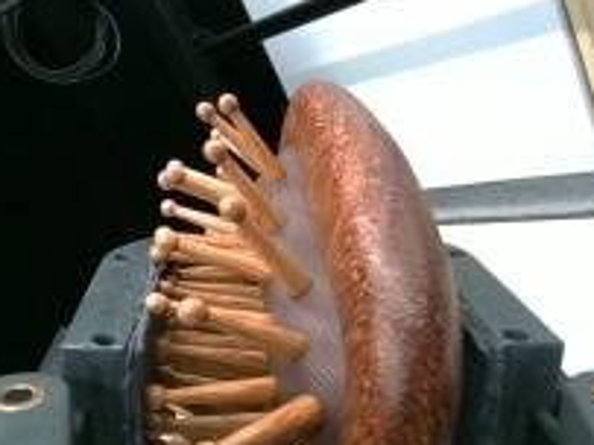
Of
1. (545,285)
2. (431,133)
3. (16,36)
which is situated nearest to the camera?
(545,285)

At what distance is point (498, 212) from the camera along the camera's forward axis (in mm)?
1666

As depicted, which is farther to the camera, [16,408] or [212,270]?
[212,270]

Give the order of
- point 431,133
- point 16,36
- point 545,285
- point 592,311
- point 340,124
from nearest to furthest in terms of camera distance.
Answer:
point 340,124
point 592,311
point 545,285
point 16,36
point 431,133

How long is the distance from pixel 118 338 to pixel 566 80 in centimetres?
150.0

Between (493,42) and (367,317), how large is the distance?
148.9cm

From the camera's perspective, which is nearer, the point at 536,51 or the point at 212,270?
the point at 212,270

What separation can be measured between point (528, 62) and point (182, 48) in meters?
0.766

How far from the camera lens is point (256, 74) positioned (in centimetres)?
158.8

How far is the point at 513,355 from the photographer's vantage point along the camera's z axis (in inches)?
3.17

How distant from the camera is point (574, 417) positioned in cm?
7.5

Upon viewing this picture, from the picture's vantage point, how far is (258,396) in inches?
3.54

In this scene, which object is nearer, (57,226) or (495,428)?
(495,428)

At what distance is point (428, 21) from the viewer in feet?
4.912

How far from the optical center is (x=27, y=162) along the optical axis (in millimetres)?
1374

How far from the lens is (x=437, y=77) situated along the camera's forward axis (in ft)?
5.137

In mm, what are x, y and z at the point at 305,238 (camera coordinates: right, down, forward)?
(1, 3, 102)

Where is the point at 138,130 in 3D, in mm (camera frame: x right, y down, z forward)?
(-398, -231, 1570)

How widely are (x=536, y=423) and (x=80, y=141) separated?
150.7 centimetres

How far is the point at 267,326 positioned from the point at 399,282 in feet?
0.076

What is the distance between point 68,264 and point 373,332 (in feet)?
4.848

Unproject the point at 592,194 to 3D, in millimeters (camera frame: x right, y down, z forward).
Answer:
(677, -62, 1555)

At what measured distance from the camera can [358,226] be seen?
0.082 meters
